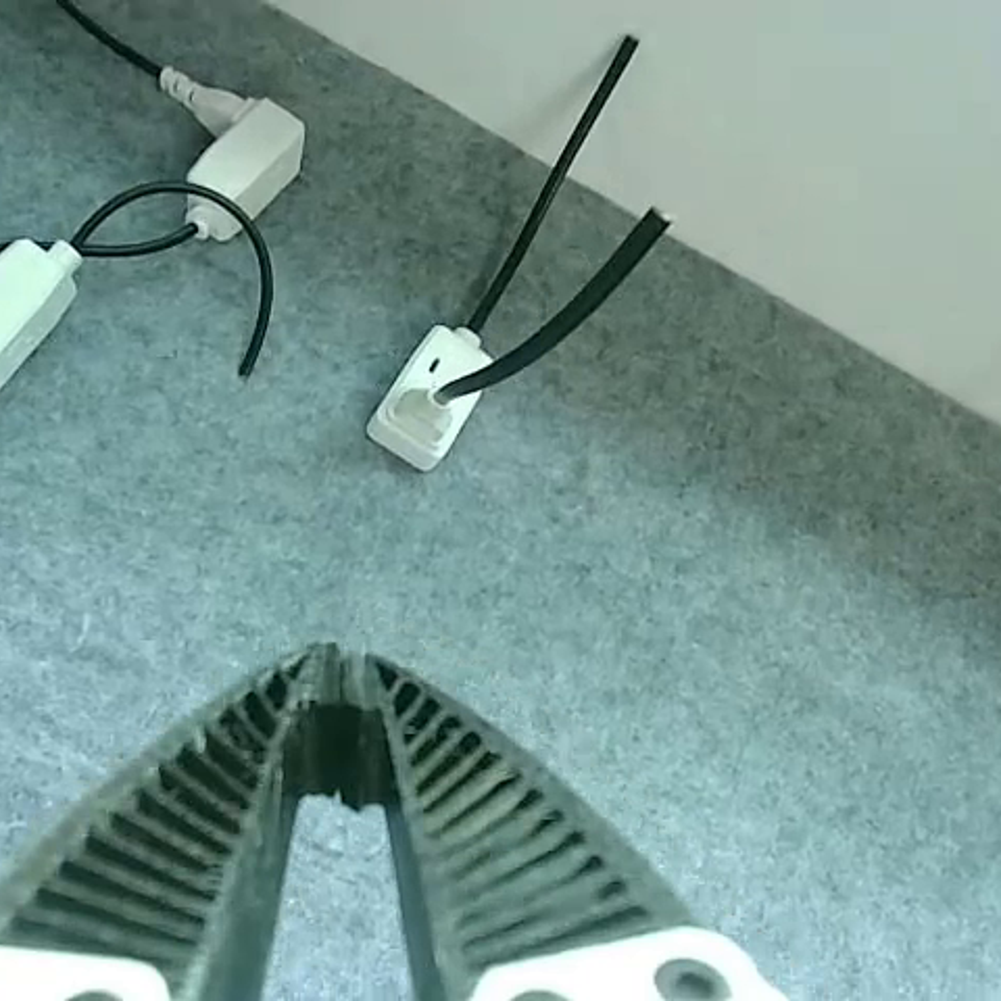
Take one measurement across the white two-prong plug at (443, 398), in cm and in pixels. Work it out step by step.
Real size ≈ 3.1 cm
Opposite edges: (400, 371), (468, 415)
Apparent size = √((468 − 400)² + (415 − 371)²) = 81 px
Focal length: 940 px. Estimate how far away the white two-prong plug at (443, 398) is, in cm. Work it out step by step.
Distance from the camera = focal length × real size / apparent size = 940 × 3.1 / 81 = 36.0 cm
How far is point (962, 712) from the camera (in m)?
0.397
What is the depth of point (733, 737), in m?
0.367
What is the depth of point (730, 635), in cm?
38.0
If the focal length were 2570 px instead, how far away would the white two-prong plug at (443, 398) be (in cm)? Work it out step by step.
Distance from the camera = focal length × real size / apparent size = 2570 × 3.1 / 81 = 98.4 cm
